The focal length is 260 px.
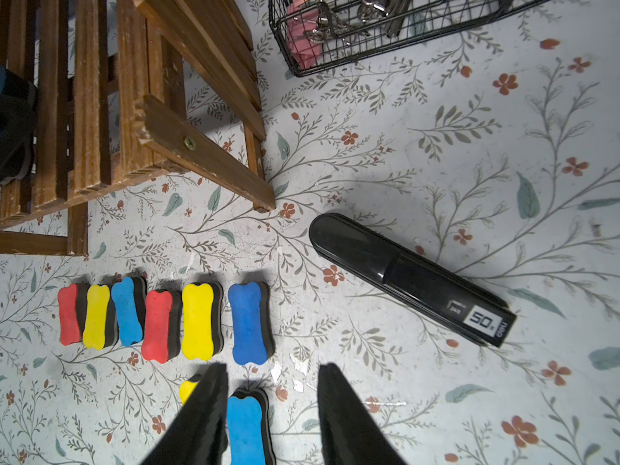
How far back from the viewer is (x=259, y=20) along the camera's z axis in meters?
0.305

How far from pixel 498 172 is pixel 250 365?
0.900 ft

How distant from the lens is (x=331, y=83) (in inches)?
10.87

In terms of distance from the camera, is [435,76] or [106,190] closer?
[106,190]

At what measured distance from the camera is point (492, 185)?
0.235 metres

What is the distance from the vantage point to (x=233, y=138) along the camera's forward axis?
11.61 inches

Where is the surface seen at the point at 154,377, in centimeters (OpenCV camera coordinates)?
(-18.0, 15.7, 28.2)

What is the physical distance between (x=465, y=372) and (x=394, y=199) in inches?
5.49

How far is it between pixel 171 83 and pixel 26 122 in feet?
0.330

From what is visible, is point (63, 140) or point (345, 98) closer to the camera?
point (63, 140)

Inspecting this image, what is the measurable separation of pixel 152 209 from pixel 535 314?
388mm

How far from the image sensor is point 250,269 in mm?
272

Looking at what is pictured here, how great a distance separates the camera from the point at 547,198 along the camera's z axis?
0.226 m

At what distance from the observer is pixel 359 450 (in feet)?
0.200

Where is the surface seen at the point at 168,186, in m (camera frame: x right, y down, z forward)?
(-0.180, -0.055, 0.309)

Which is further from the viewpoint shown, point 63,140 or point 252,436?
point 252,436

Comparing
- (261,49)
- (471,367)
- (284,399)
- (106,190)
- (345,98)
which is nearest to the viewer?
(106,190)

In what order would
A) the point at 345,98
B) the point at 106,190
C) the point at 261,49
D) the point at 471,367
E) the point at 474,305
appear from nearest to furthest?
1. the point at 106,190
2. the point at 474,305
3. the point at 471,367
4. the point at 345,98
5. the point at 261,49

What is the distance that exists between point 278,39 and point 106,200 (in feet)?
0.989

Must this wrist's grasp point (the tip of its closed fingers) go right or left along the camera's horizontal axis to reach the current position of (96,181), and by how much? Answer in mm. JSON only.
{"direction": "left", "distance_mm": 116}

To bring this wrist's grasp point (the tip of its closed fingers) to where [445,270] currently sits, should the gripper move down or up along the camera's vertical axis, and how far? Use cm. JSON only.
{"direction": "up", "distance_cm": 2.0}

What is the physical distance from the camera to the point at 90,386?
0.300m

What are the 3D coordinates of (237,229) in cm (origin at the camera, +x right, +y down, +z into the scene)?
(-8.2, -0.3, 28.1)

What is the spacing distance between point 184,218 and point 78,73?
0.545 ft

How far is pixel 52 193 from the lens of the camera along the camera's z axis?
0.490 ft

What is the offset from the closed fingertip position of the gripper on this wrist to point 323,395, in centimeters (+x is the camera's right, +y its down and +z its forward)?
(1.7, 0.1, -0.7)

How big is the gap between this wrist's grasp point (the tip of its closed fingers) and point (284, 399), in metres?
0.184
